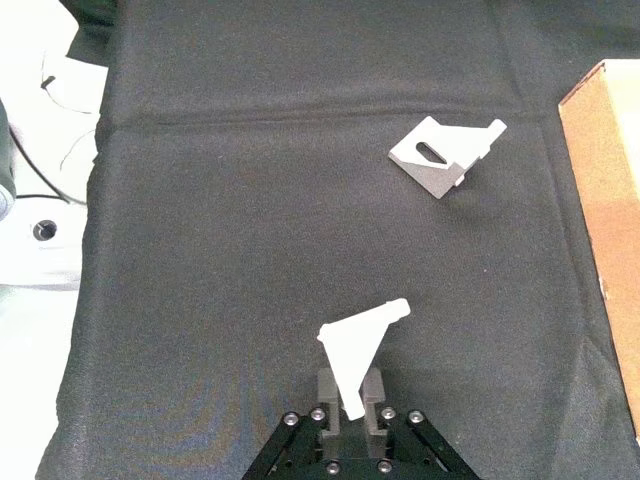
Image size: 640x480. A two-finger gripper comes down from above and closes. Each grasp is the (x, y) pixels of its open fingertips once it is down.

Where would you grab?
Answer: [[410, 206], [486, 121]]

